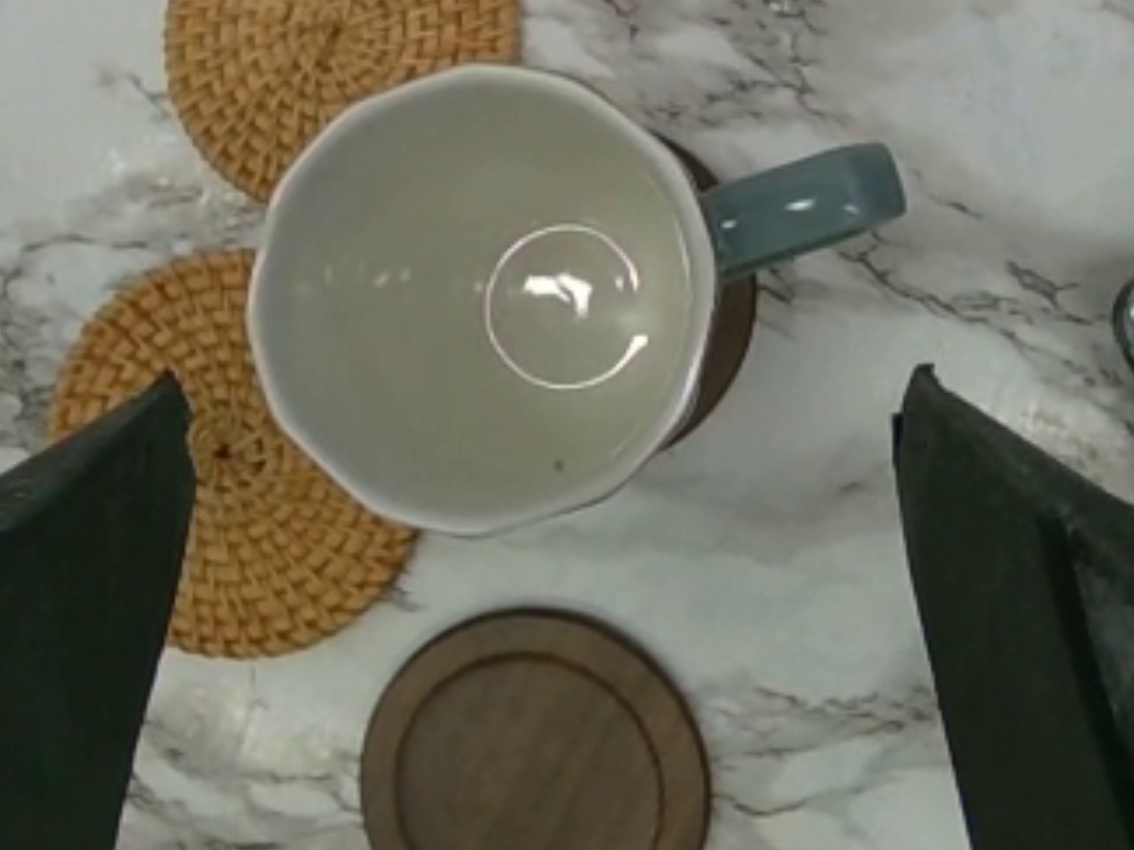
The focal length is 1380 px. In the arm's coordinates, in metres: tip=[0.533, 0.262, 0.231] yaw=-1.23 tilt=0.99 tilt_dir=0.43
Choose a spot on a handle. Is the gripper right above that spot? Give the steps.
Handle: at (834, 197)
Where the gripper would land: (634, 415)
Error right in the image ≈ 0.036 m
Error up in the image ≈ 0.038 m
Image right, in the arm's axes = (cos(yaw), sin(yaw)) = (cos(-1.23), sin(-1.23)) = (0.334, -0.942)
Image up, in the arm's axes = (-sin(yaw), cos(yaw)) = (0.942, 0.334)
Move = error right * image right + error up * image up = 0.036 * (0.334, -0.942) + 0.038 * (0.942, 0.334) = (0.048, -0.021) m
Target = tip + move = (0.533, 0.262) + (0.048, -0.021) = (0.581, 0.241) m
Length of the move = sqrt(0.048^2 + (-0.021)^2) = 0.052 m
Lined up (within 0.02 m)? 0.052 >= 0.02, so no
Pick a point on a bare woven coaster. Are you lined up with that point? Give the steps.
Bare woven coaster: at (288, 557)
Where the gripper would land: (634, 415)
Error right in the image ≈ -0.104 m
Error up in the image ≈ -0.036 m
Image right, in the arm's axes = (cos(yaw), sin(yaw)) = (cos(-1.23), sin(-1.23)) = (0.334, -0.942)
Image up, in the arm's axes = (-sin(yaw), cos(yaw)) = (0.942, 0.334)
Move = error right * image right + error up * image up = -0.104 * (0.334, -0.942) + (-0.036) * (0.942, 0.334) = (-0.069, 0.086) m
Target = tip + move = (0.533, 0.262) + (-0.069, 0.086) = (0.464, 0.348) m
Length of the move = sqrt((-0.069)^2 + 0.086^2) = 0.110 m
Lined up (within 0.02 m)? 0.110 >= 0.02, so no
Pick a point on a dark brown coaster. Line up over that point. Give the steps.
Dark brown coaster: at (537, 778)
Where the gripper would land: (634, 415)
Error right in the image ≈ -0.039 m
Error up in the image ≈ -0.091 m
Image right, in the arm's axes = (cos(yaw), sin(yaw)) = (cos(-1.23), sin(-1.23)) = (0.334, -0.942)
Image up, in the arm's axes = (-sin(yaw), cos(yaw)) = (0.942, 0.334)
Move = error right * image right + error up * image up = -0.039 * (0.334, -0.942) + (-0.091) * (0.942, 0.334) = (-0.099, 0.006) m
Target = tip + move = (0.533, 0.262) + (-0.099, 0.006) = (0.434, 0.268) m
Length of the move = sqrt((-0.099)^2 + 0.006^2) = 0.099 m
Lined up before moving (within 0.02 m)? 0.099 >= 0.02, so no
